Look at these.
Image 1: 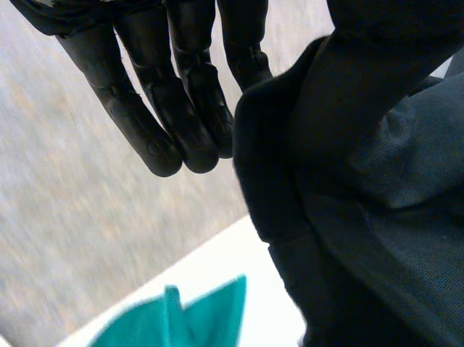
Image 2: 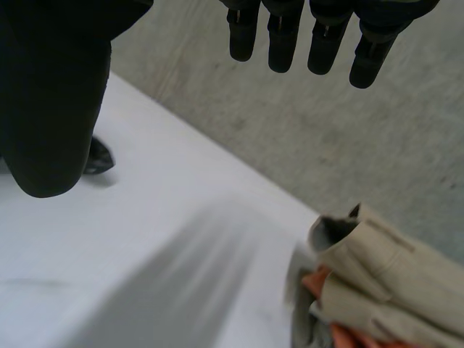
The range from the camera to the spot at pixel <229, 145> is 67.2 cm.
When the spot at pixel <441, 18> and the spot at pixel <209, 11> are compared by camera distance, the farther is the spot at pixel <209, 11>.
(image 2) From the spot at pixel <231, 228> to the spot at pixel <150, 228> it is 12.6 cm.
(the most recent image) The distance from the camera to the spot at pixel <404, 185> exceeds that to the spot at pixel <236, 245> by 19.2 cm.
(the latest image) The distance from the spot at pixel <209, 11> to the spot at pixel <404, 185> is 54.5 cm.
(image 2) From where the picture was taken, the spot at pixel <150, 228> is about 33.1 cm away.
